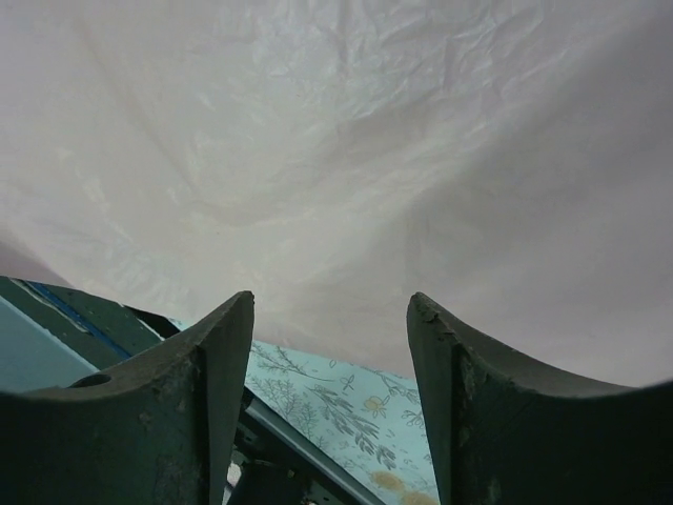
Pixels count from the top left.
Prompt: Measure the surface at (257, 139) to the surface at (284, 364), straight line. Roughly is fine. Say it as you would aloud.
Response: one hundred seventy-eight millimetres

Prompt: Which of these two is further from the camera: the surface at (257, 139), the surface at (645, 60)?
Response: the surface at (257, 139)

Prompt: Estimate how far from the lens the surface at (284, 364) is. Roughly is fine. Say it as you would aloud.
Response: three hundred nineteen millimetres

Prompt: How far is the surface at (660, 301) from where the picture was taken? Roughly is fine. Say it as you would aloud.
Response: one hundred ninety-nine millimetres

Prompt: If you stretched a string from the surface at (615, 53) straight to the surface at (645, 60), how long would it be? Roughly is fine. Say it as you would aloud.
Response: eleven millimetres

